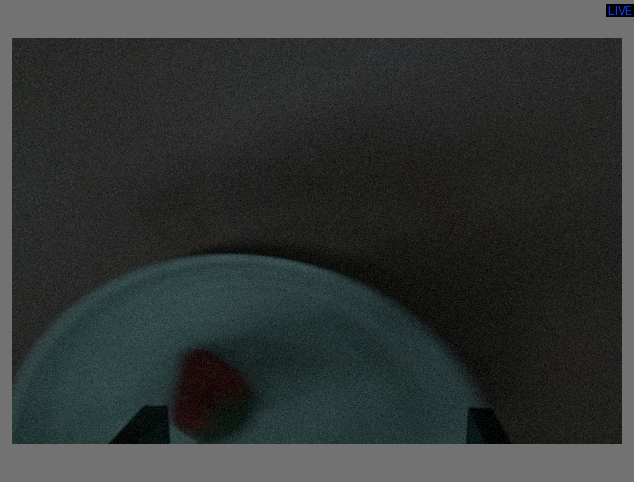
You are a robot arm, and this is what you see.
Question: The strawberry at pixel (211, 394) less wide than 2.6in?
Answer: yep

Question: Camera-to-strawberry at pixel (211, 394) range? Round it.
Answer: 8in

